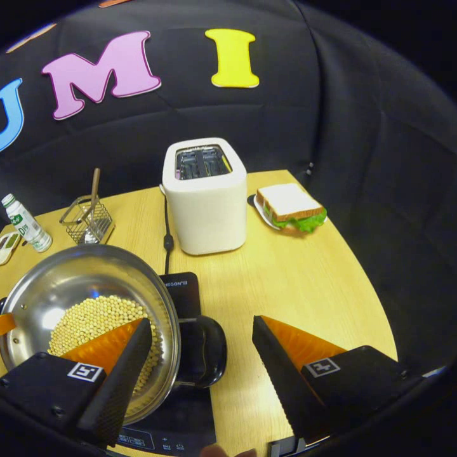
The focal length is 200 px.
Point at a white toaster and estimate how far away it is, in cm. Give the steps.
Pixel: (205, 197)
Edge pixels: (167, 201), (247, 190)
Size in the image = sqrt((247 - 167)^2 + (201 - 190)^2) = 81 px
Physical size: about 11.3 cm
Depth = focal length * physical size / size in the image = 200 * 11.3 / 81 = 27.9 cm
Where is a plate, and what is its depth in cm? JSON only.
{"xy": [262, 213], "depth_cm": 40.8}
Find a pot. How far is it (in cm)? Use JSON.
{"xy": [70, 279], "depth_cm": 24.9}
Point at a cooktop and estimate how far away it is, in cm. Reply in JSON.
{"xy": [185, 292], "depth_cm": 26.7}
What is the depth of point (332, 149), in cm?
61.4
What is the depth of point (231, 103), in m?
0.536
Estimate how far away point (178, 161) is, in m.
0.337
